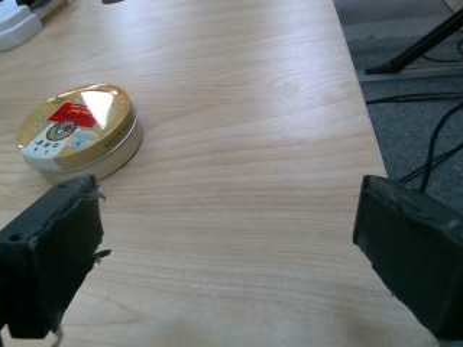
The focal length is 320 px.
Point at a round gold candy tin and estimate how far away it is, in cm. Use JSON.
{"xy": [80, 133], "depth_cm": 17.2}
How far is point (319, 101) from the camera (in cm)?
18.8
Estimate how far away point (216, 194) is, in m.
0.156
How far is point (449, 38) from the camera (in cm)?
130.9
